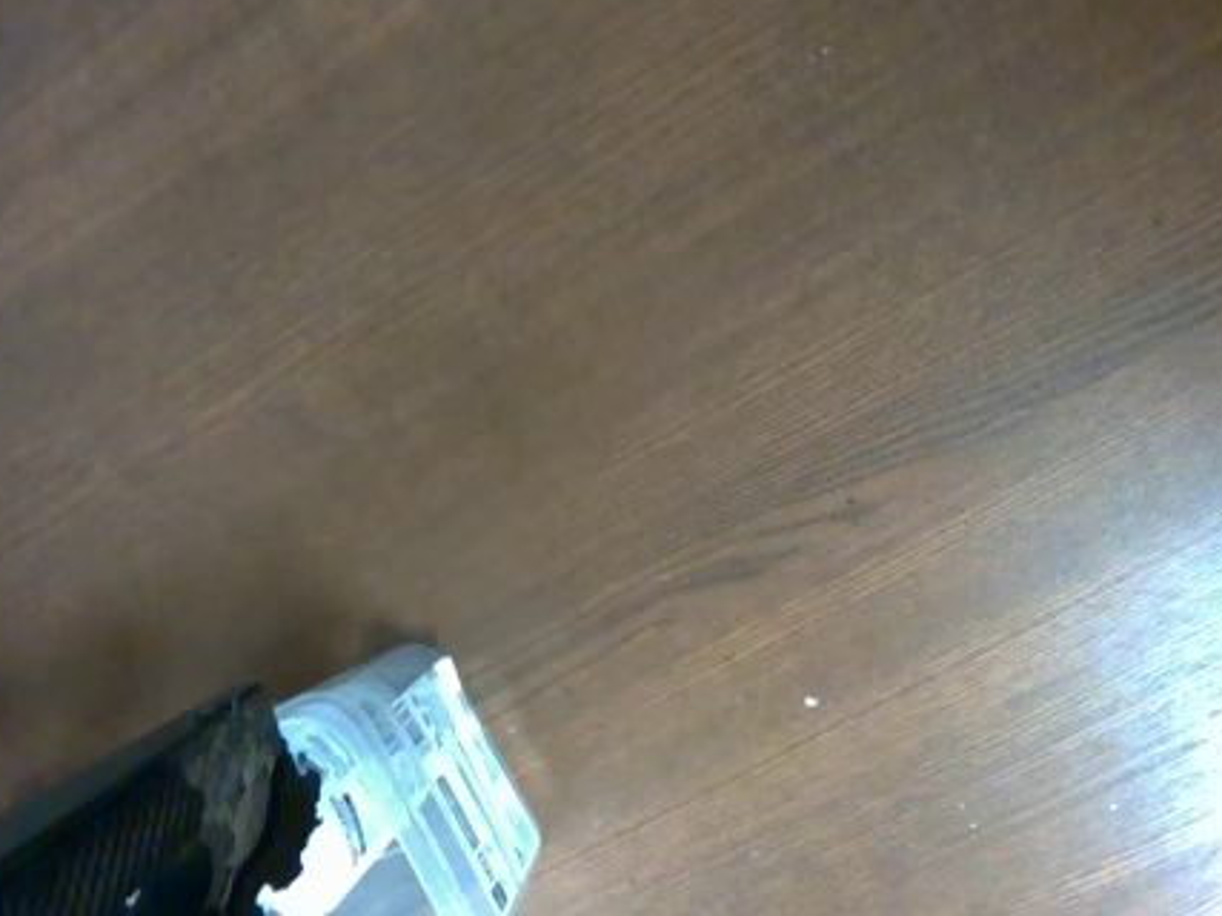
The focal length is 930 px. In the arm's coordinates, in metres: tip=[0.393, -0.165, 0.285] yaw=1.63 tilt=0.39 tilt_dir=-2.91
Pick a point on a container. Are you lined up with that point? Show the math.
Container: at (422, 845)
Where the gripper would land: (779, 447)
Offset right in the picture ≈ -0.118 m
Offset up in the picture ≈ -0.128 m
Picture right, in the arm's axes = (cos(yaw), sin(yaw)) = (cos(1.63), sin(1.63)) = (-0.059, 0.998)
Picture up, in the arm's axes = (-sin(yaw), cos(yaw)) = (-0.998, -0.059)
Move = offset right * picture right + offset up * picture up = -0.118 * (-0.059, 0.998) + (-0.128) * (-0.998, -0.059) = (0.135, -0.110) m
Goal = tip + move = (0.393, -0.165) + (0.135, -0.110) = (0.528, -0.275) m
Distance to move = sqrt(0.135^2 + (-0.110)^2) = 0.174 m
Lined up (within 0.02 m)? 0.174 >= 0.02, so no
